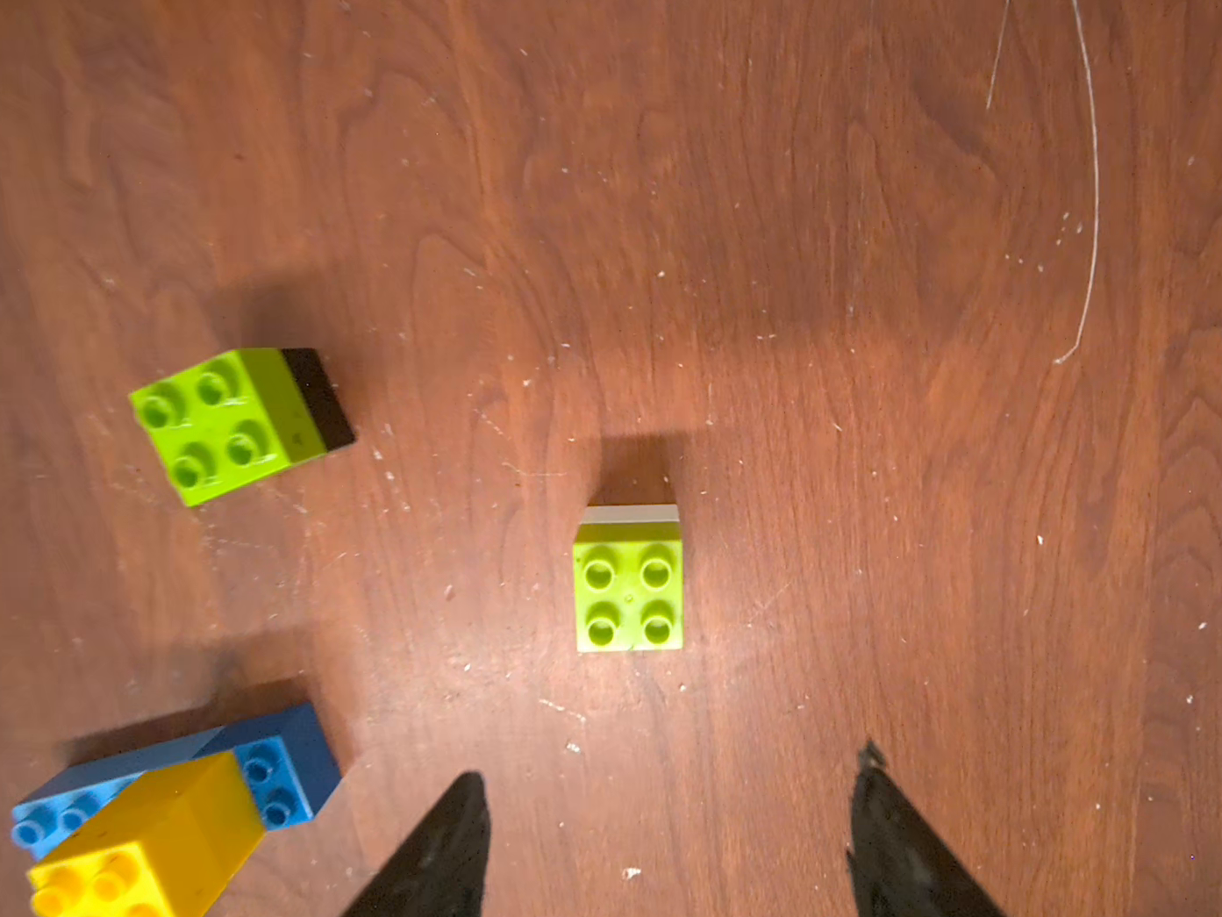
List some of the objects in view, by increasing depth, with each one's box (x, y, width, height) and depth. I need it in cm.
lime green toy block: [131, 348, 195, 158], 17.5 cm
lime green toy block: [574, 505, 109, 147], 18.0 cm
blue toy block: [11, 729, 210, 132], 21.1 cm
blue toy block: [197, 704, 144, 127], 21.7 cm

